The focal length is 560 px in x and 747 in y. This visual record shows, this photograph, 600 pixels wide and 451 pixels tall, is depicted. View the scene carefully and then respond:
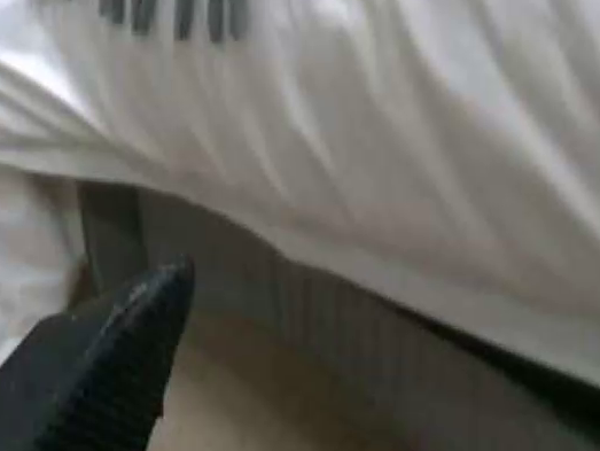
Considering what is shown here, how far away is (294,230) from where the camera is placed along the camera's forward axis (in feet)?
2.127

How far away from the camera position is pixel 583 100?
387 millimetres

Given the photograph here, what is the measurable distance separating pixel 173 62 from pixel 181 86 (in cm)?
2.2

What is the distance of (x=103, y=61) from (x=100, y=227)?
307 mm

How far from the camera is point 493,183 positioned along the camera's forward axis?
446 mm

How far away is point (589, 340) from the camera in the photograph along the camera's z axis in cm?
43.6

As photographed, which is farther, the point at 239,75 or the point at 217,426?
the point at 217,426

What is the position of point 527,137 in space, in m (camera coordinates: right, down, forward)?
(0.177, -0.052, 0.419)

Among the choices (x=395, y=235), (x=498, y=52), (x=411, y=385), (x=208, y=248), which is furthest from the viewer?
(x=208, y=248)

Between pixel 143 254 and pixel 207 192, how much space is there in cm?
35.7

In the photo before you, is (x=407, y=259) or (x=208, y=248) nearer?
(x=407, y=259)

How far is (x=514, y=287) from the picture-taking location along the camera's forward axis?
468 mm

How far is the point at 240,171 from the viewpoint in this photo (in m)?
0.665

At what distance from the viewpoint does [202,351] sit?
0.931m

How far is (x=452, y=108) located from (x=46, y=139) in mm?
632

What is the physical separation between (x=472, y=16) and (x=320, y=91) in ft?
0.531

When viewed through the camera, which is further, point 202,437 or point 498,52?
point 202,437

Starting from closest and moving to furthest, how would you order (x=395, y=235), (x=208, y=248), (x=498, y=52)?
(x=498, y=52), (x=395, y=235), (x=208, y=248)

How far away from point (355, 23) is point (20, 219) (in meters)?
0.666

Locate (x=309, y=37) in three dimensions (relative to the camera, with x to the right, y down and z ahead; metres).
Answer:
(0.011, -0.133, 0.543)

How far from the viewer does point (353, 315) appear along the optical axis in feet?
2.597

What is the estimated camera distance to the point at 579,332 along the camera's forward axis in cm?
43.9

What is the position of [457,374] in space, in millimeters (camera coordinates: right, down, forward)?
(189, 134, 649)
